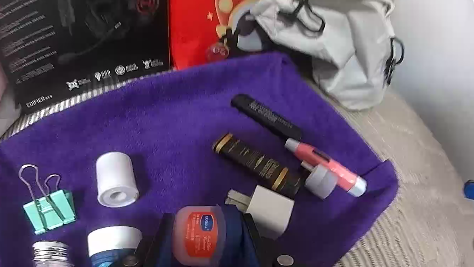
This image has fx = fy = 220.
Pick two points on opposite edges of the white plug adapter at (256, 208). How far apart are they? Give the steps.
Real span ≈ 4.5 cm
Endpoints: (227, 195), (288, 223)
Span in pixels = sqrt((288 - 227)^2 + (223 - 195)^2) = 67 px
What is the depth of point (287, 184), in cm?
16.1
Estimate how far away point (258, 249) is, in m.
0.09
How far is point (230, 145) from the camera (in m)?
0.18
